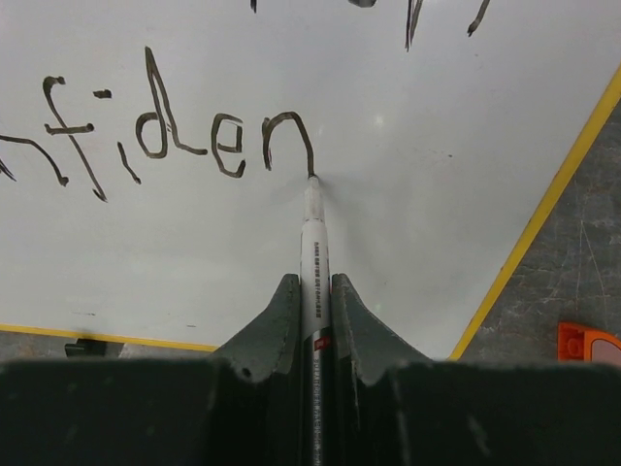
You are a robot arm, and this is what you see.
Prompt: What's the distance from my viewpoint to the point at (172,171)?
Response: Roughly 18.4 centimeters

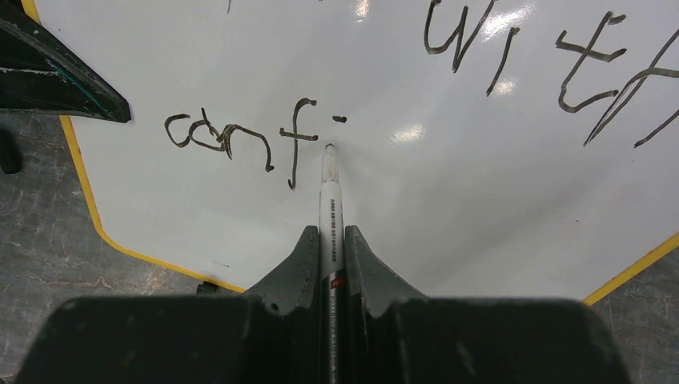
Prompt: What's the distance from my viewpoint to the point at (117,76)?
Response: Roughly 18.2 centimeters

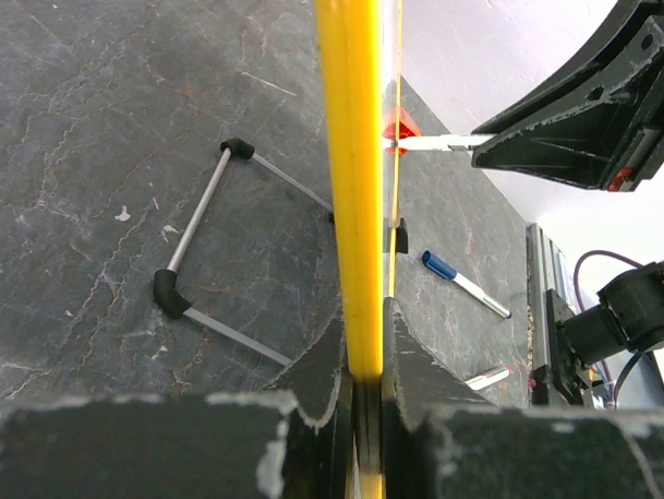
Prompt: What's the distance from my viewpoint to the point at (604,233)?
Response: Roughly 80.3 centimeters

